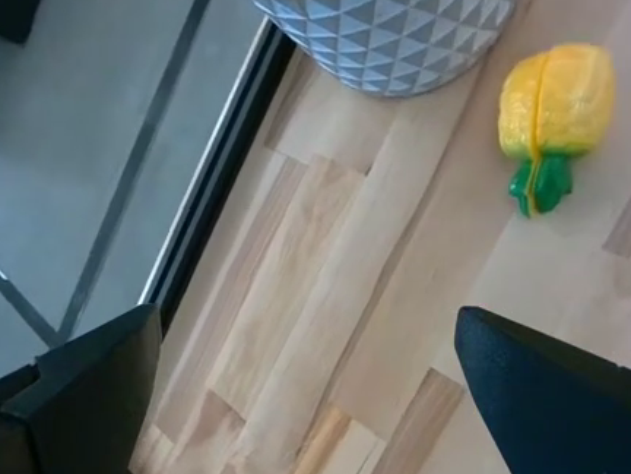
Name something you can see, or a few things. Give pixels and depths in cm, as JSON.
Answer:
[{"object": "yellow fruit", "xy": [551, 104], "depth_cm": 22.9}]

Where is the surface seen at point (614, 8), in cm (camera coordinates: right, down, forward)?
(15.4, -11.9, 26.2)

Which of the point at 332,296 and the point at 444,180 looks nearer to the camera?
the point at 444,180

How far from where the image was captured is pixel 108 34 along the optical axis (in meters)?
1.839

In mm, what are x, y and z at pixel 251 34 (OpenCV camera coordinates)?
(-202, -634, 1472)

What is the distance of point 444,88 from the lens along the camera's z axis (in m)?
0.296

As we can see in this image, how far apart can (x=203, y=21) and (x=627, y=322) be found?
1.651 metres

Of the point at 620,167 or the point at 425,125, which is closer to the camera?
the point at 620,167

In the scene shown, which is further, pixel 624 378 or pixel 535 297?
pixel 535 297

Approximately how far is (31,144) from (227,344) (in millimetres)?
2110

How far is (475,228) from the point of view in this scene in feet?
0.908

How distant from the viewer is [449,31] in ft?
0.801

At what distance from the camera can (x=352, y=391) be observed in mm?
295

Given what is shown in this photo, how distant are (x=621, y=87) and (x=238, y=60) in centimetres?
137.6

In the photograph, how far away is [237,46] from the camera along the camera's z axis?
149.9 centimetres

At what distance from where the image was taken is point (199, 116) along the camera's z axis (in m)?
1.531

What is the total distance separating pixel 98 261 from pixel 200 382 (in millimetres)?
1510

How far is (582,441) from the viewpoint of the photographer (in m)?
0.074
